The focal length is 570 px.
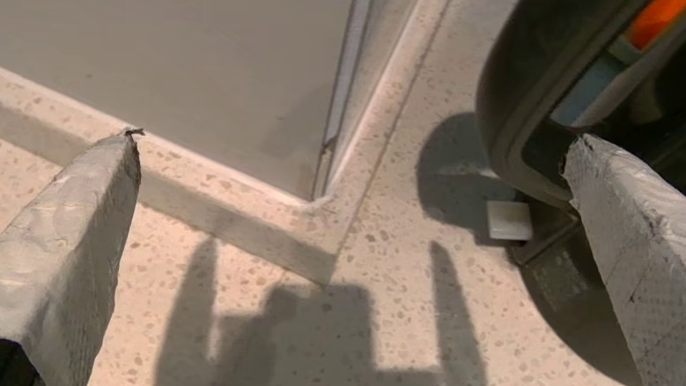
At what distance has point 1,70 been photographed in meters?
0.244

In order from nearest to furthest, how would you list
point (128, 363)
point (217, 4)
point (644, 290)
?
point (644, 290), point (217, 4), point (128, 363)

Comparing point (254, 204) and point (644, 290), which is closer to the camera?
point (644, 290)

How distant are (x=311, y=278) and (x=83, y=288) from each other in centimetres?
17.2

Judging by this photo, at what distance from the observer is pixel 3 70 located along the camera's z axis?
244 mm

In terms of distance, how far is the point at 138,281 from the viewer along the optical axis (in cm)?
24.6

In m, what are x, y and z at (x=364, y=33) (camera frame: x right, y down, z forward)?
(0.005, -0.043, 0.153)

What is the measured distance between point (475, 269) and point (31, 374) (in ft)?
0.725

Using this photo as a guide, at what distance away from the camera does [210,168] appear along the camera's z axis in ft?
0.782

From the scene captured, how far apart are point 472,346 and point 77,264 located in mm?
201

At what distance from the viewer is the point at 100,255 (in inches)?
3.77

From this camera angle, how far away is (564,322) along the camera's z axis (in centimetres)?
25.9

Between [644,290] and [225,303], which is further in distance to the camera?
[225,303]

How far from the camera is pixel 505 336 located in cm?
25.7

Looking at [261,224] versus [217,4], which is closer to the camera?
[217,4]

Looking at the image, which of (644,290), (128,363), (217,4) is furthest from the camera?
(128,363)

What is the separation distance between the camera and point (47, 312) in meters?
0.077

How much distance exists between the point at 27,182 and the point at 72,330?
8.21 inches

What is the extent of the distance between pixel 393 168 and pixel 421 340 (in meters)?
0.085

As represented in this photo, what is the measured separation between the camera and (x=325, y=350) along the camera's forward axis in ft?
0.797

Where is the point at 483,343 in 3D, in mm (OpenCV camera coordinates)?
(60, 65, 254)

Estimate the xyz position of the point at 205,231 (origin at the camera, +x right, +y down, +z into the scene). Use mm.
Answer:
(-64, 18, 262)
